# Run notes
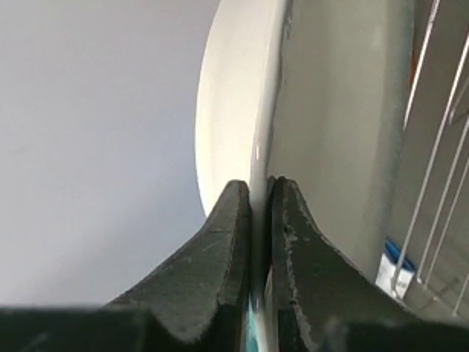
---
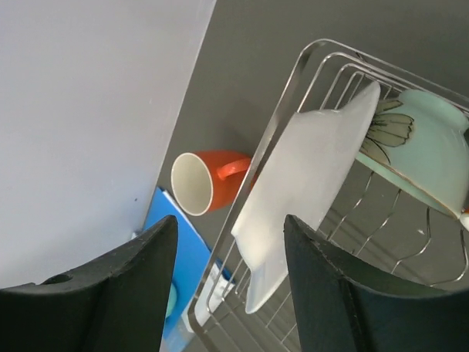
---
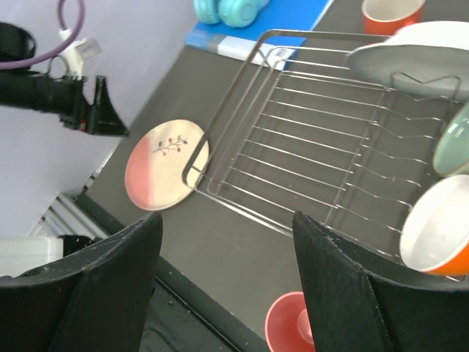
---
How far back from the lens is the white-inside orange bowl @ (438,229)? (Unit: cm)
32.8

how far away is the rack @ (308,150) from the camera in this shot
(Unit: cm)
49.9

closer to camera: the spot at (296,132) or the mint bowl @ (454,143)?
mint bowl @ (454,143)

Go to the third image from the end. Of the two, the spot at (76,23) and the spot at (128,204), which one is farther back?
spot at (128,204)

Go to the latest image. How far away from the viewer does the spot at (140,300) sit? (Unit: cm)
11.2

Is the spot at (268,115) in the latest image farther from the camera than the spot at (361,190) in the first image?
yep

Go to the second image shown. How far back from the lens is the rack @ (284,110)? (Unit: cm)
38.7

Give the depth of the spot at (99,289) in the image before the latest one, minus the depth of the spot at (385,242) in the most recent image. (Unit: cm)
-33.2

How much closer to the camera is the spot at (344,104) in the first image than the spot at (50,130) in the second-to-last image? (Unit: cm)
18.4

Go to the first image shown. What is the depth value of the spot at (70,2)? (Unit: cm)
48.6

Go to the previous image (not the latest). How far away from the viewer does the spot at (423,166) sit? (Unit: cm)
20.4

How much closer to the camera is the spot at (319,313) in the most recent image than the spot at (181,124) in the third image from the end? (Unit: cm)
54.1

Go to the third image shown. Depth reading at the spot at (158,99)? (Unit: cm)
71.6

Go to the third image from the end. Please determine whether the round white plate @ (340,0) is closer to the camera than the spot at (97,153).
yep

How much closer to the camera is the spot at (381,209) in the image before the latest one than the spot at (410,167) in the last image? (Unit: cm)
9.1

